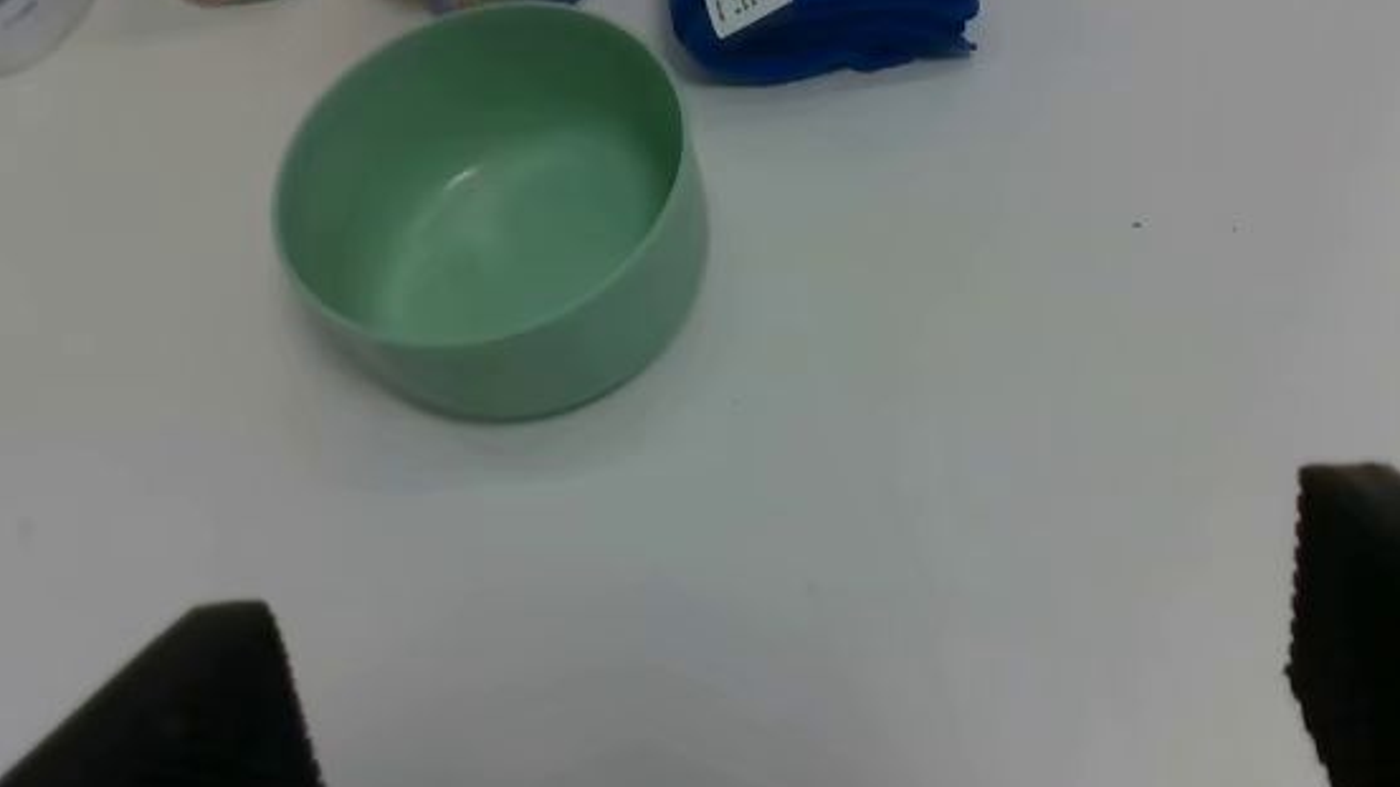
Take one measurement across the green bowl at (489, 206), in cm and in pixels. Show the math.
Actual size ≈ 12.6 cm
Edge pixels: (408, 35), (589, 397)
Size in pixels = √((589 − 408)² + (397 − 35)²) = 405 px
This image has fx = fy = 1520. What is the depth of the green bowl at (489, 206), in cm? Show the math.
Depth = focal length × actual size / size in pixels = 1520 × 12.6 / 405 = 47.3 cm
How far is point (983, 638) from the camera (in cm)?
38.2
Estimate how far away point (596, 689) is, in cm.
39.0
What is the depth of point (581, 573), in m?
0.410
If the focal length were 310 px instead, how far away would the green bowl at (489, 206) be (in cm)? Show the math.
Depth = focal length × actual size / size in pixels = 310 × 12.6 / 405 = 9.6 cm
